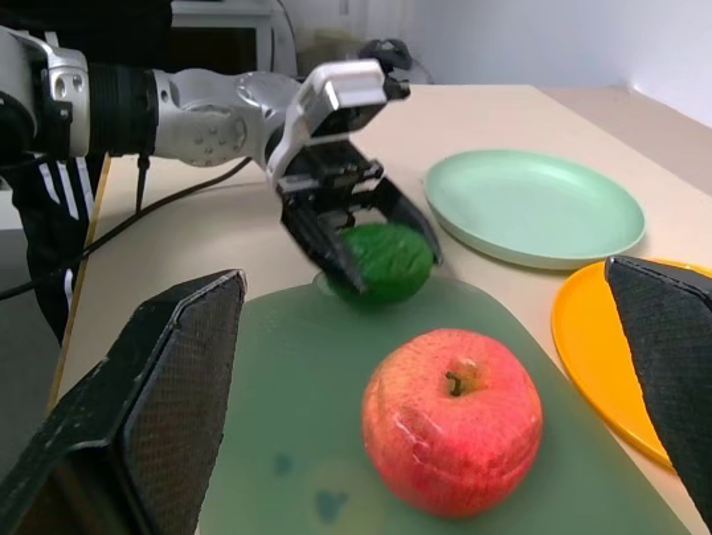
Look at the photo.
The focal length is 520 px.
I need the actual distance from the surface at column 642, row 284 to the surface at column 377, row 485, not the on-screen one. (Unit: m) Leave out the unit.

0.194

From where the camera stands, is the surface at column 381, row 531 or the surface at column 338, row 130 closer?

surface at column 381, row 531

the depth at the surface at column 377, row 485? (Unit: m) Leave out the unit.

0.248

The surface at column 371, row 61 from the surface at column 381, row 531, distance? (Unit: m) Leave out the unit.

0.251

Tell me the distance from the camera to the surface at column 264, row 253. (Unit: m) Leave out the unit.

0.385

Guess how far the surface at column 642, row 284 is from the lens. (Unit: m) Leave out the unit.

0.086

Verify: the surface at column 371, row 61 has smaller depth from the camera than the surface at column 614, row 138. Return a boolean.

True

Distance of the surface at column 614, row 138 relative to the surface at column 338, row 130? (Unit: m) Leave out the unit.

0.490

